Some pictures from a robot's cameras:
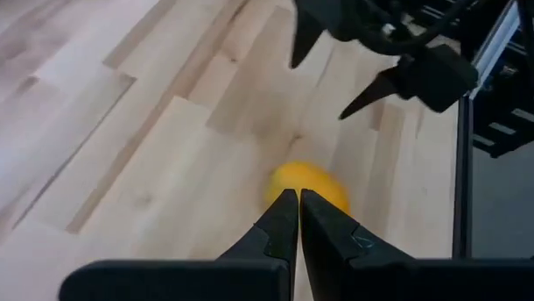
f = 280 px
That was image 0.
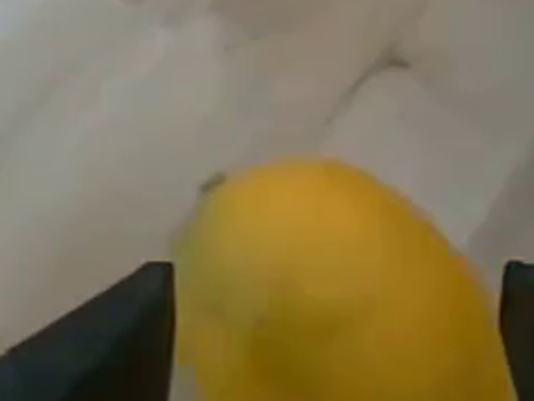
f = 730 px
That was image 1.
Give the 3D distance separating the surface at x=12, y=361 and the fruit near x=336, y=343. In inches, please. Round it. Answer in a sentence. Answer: The fruit near x=336, y=343 lies at a distance from the surface at x=12, y=361 of about 2 inches.
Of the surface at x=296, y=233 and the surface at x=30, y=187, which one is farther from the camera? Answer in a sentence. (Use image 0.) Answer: Of the surface at x=30, y=187 and the surface at x=296, y=233, the one sitting further away is the surface at x=30, y=187.
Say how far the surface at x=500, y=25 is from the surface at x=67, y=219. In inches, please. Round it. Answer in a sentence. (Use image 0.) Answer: The 3D distance between the surface at x=500, y=25 and the surface at x=67, y=219 comes to 20 inches.
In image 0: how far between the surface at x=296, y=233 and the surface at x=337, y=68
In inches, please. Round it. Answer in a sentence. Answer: The straight-line distance between the surface at x=296, y=233 and the surface at x=337, y=68 is 13 inches.
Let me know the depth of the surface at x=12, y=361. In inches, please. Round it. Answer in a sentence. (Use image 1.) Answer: The distance between the lens and the surface at x=12, y=361 is 3 inches.
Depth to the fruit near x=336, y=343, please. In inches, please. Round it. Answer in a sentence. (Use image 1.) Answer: The camera's distance to the fruit near x=336, y=343 comes out to 5 inches.
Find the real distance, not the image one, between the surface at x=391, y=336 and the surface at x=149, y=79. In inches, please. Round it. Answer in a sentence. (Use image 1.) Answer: The surface at x=391, y=336 and the surface at x=149, y=79 sit about 4 inches from each other.
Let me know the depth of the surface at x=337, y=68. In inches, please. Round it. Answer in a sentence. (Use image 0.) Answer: The distance from the camera to the surface at x=337, y=68 is 14 inches.
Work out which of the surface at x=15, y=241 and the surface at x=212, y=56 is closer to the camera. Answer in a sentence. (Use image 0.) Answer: From the camera's viewpoint, the closer of the surface at x=15, y=241 and the surface at x=212, y=56 is the surface at x=15, y=241.
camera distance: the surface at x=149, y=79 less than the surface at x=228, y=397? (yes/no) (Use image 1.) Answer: No
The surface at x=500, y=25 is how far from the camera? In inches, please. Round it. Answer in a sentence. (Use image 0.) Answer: From the lens, the surface at x=500, y=25 is about 14 inches away.
